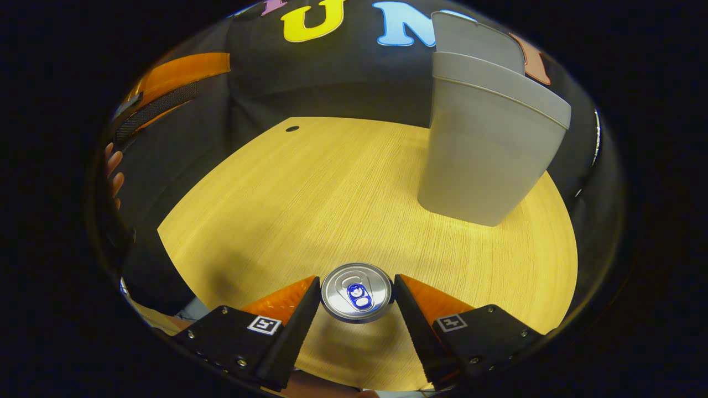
[request] Is the grey bin near <487, 149> nearer to the camera than the pop can near <357, 286>, or the other way round?
[reply] The pop can
[request] For this image, is the camera closer to the wooden table near <310, 188> or not, when compared with pixel <303, 247>?
[reply] No
[request] please estimate depth for pixel <465, 310>
[reply] Roughly 7.4 centimetres
[request] How far would I have to move to get from pixel <352, 308> to the grey bin near <487, 149> in a straight line?
[reply] Roughly 22.5 centimetres
[request] Which has more distance from the camera: pixel <482, 275> or pixel <352, 308>?
[reply] Pixel <482, 275>
[request] What's the z-distance of pixel <269, 254> from the camera?
[reply] Roughly 23.7 centimetres
[request] What's the distance from my viewpoint to pixel <402, 329>?
[reply] Roughly 15.4 centimetres
[request] Quick sanity check: pixel <400, 93> more than 20 centimetres out from the camera?
[reply] Yes
